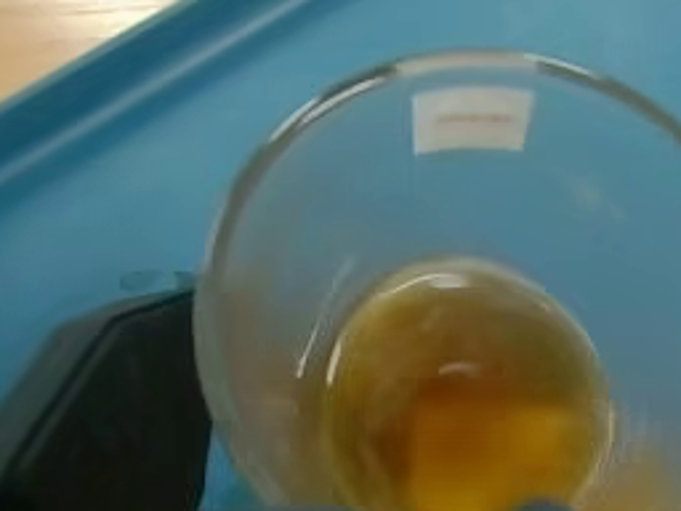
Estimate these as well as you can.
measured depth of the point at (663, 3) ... 8 inches.
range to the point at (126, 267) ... 8 inches.
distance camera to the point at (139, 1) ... 9 inches.
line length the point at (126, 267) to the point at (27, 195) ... 1 inch.
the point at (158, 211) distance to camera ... 8 inches.
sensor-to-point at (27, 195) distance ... 8 inches.
